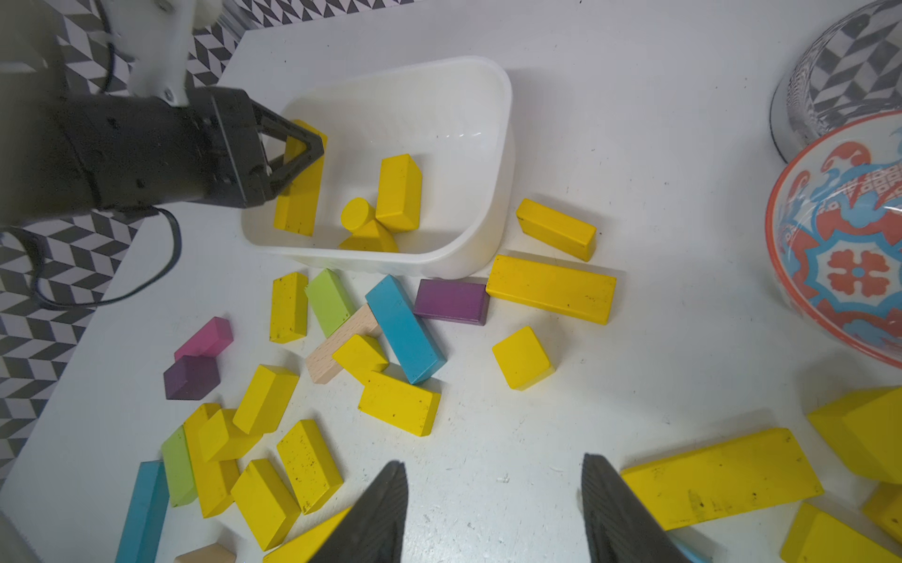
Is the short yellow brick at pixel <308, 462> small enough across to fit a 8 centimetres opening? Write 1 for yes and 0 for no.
1
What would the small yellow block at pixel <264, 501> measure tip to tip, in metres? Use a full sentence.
Judging from the image, the small yellow block at pixel <264, 501> is about 0.063 metres long.
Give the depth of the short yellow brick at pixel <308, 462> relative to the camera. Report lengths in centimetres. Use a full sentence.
The short yellow brick at pixel <308, 462> appears at a camera distance of 25.2 centimetres.
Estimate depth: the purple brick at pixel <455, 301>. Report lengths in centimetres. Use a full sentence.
The purple brick at pixel <455, 301> lies at roughly 24.8 centimetres from the camera.
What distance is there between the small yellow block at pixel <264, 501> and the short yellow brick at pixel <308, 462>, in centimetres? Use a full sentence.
From the small yellow block at pixel <264, 501> to the short yellow brick at pixel <308, 462> it is 4.7 centimetres.
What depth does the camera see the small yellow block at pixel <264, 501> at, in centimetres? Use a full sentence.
Relative to the camera, the small yellow block at pixel <264, 501> sits at a depth of 25.2 centimetres.
